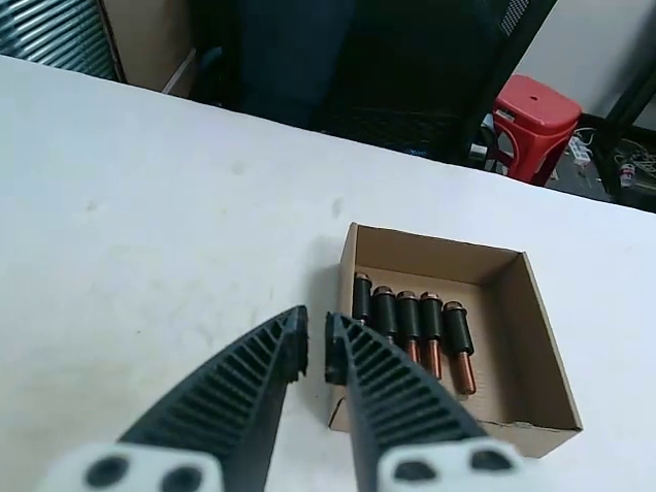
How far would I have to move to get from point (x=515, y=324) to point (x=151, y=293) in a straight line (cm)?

I get 29.8cm.

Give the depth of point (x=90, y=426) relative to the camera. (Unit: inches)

Around 11.4in.

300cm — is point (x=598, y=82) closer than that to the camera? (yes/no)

Yes

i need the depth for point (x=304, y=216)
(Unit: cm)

The depth is 44.8cm.

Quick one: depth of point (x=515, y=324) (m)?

It's 0.394m away.

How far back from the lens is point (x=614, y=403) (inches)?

About 15.1in from the camera.

